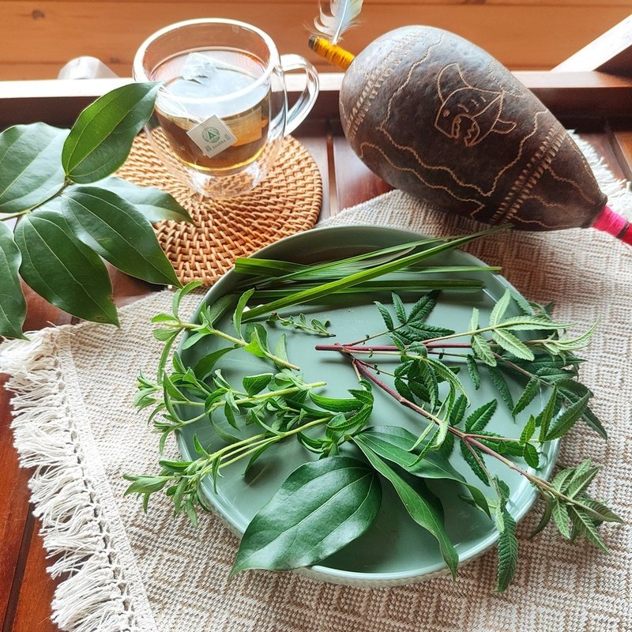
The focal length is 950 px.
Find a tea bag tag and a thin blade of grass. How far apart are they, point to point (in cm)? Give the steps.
Tea bag tag: at (212, 136), depth ~ 61.5 cm
Thin blade of grass: at (363, 276), depth ~ 59.2 cm
Gap in the image plane ~ 13.3 cm
Depth gap = 61.5 - 59.2 = 2.3 cm
Distance = sqrt(gap in the image plane**2 + depth gap**2) = sqrt(13.3**2 + 2.3**2) = 13.5 cm
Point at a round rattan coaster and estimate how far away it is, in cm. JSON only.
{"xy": [231, 214], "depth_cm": 66.3}
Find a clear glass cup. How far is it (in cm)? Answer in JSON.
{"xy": [220, 101], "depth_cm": 60.2}
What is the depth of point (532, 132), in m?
0.58
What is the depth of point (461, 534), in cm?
52.7
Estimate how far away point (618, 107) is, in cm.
71.2
